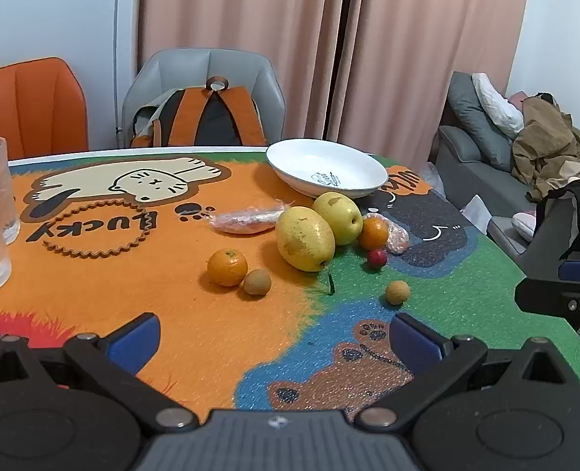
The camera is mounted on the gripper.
> Find the depth of point <79, 95>.
(1) 552 mm
(2) 874 mm
(2)
> Find the depth of point <110, 370>.
(1) 36 mm
(2) 72 mm
(3) 145 mm
(4) 18 mm
(2)
> Find the depth of point <281, 391>.
(1) 1261 mm
(2) 437 mm
(3) 257 mm
(4) 742 mm
(3)
